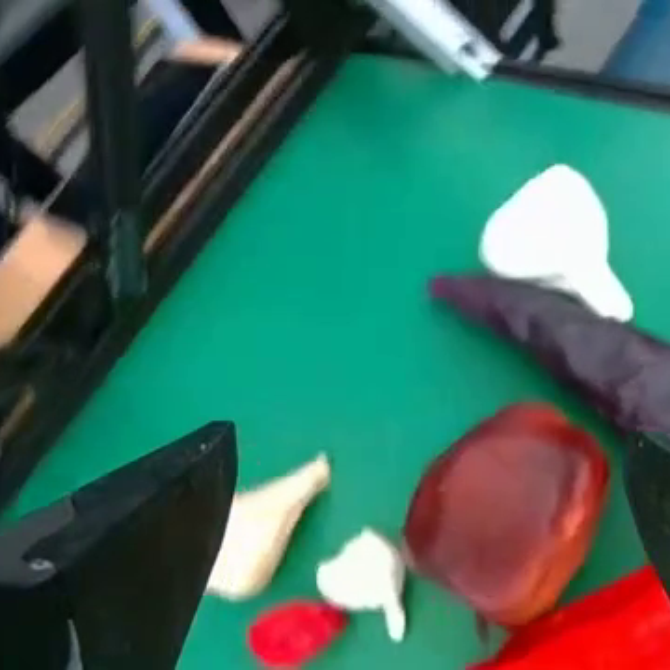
If someone at the camera is told to take the leftmost of the two, which do they pick, the red-pink pepper at (620, 629) or the round red apple?
Answer: The round red apple
Exchanging the red-pink pepper at (620, 629) with the round red apple, does the red-pink pepper at (620, 629) travel toward the image's right or left side?
Answer: Left
To get the white garlic bulb more centred, should the arm rotate the camera a bit left?
Answer: No
After a horizontal flip of this frame, like a selfie preview, where would the dark purple eggplant appear: right or left?
Answer: Left
Using clock directions with 12 straight ahead, is the dark purple eggplant nearer 9 o'clock or 3 o'clock for someone in front of the camera facing it?
Answer: 9 o'clock
